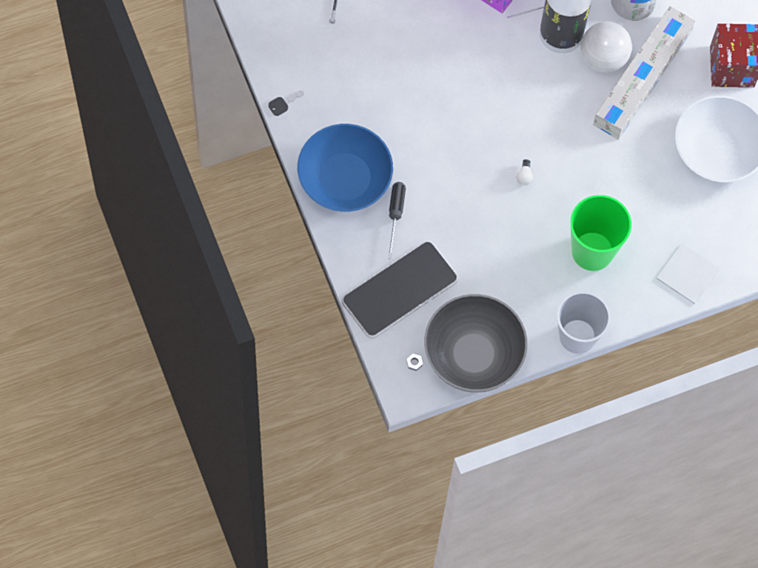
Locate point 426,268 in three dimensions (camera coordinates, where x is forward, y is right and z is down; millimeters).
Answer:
(3466, 65, -22)

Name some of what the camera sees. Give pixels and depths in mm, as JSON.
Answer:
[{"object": "key", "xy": [283, 103], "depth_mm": 3554}, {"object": "screwdriver", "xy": [396, 206], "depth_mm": 3487}]

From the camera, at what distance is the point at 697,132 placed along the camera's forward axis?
3.554 metres

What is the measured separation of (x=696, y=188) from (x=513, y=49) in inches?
13.15

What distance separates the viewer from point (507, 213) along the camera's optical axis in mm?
3508

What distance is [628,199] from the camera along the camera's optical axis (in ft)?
11.549

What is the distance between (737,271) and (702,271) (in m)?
0.050

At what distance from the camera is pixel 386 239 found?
11.445 ft

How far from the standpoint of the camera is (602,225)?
347.2cm

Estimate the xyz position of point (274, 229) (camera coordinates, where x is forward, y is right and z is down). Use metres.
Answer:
(4.462, -0.186, -0.097)

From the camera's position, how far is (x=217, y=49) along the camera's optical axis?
407.9cm

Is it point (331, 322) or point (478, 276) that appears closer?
point (478, 276)

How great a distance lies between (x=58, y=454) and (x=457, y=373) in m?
1.121

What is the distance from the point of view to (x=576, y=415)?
2.911 m

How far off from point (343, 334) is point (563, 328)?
100.3 centimetres

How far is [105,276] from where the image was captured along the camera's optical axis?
14.507ft
